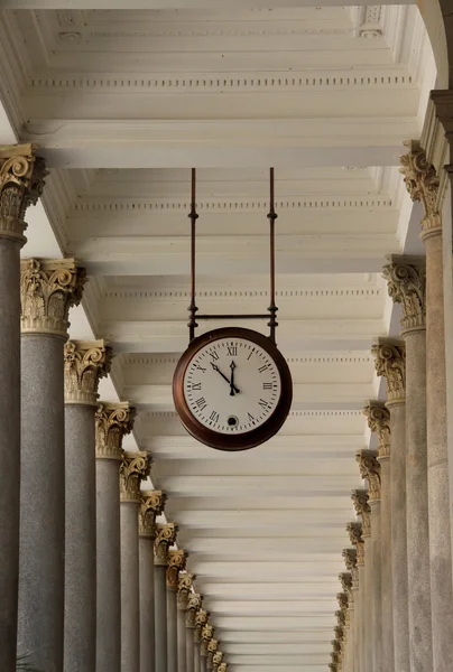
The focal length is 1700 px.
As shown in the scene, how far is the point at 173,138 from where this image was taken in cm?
1698

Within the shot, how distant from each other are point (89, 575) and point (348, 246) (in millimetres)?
5698

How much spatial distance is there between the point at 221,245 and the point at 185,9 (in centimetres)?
454

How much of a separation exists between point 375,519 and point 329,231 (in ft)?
35.8

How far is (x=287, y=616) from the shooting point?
61.1 m

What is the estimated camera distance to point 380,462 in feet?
87.5

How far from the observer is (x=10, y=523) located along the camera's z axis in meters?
15.6

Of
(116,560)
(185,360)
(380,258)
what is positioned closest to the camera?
(185,360)

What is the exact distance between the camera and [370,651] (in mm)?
31953

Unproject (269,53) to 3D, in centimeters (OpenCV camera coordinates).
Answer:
(43, -284, 1705)

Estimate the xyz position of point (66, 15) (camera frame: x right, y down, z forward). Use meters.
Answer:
(-1.59, -3.20, 16.94)

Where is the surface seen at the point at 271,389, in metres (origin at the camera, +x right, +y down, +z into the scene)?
(0.41, 0.49, 15.49)

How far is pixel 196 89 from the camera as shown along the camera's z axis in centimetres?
1703

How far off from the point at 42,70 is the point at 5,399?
3499mm

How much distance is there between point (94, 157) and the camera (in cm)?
1717

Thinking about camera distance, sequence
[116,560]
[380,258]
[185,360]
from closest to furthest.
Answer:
[185,360] < [380,258] < [116,560]

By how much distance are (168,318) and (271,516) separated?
1707cm

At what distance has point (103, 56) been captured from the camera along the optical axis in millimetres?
17094

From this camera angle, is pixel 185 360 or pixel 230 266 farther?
pixel 230 266

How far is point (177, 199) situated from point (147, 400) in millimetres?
7459

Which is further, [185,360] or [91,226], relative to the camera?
[91,226]

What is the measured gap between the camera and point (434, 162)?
36.8 feet

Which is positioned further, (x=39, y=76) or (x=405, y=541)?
(x=405, y=541)
